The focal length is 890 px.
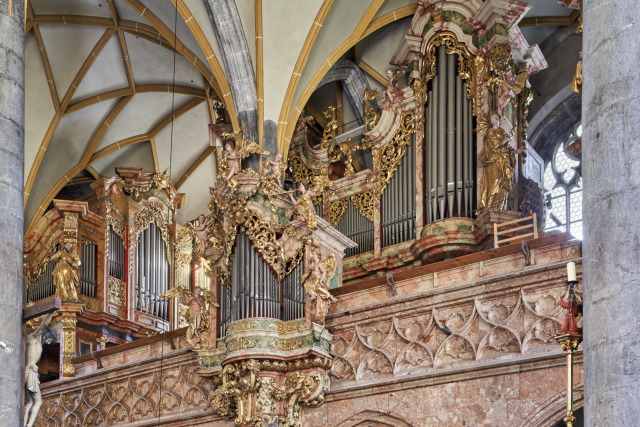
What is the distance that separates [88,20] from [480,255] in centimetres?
816

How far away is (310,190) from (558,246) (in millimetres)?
3460

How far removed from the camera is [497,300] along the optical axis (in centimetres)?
984

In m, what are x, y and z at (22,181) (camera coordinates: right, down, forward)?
(-1.82, -0.20, 5.45)

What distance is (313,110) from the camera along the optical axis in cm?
1572

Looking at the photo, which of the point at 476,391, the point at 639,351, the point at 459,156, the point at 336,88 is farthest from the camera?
the point at 336,88

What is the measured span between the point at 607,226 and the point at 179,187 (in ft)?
48.8

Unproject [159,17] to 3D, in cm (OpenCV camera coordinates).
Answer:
(-244, -299, 1355)

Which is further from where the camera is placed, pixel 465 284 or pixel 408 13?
pixel 408 13

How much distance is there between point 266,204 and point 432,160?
2.43m

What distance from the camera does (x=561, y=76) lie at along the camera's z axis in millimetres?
14273

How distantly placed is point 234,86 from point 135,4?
2416 mm

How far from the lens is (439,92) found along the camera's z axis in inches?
501

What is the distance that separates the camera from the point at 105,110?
16719mm

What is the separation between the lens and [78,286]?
1538 centimetres

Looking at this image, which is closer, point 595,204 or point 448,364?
point 595,204

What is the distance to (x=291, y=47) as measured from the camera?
41.8 feet

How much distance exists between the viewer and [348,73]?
14828 mm

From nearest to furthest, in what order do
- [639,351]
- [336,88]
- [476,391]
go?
[639,351] < [476,391] < [336,88]

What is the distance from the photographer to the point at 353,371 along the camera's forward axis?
10.9 meters

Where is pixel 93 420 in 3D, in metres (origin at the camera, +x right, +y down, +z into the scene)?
(-3.38, 3.09, 13.30)

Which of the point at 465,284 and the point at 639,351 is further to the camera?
the point at 465,284

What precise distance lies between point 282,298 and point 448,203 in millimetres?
2575
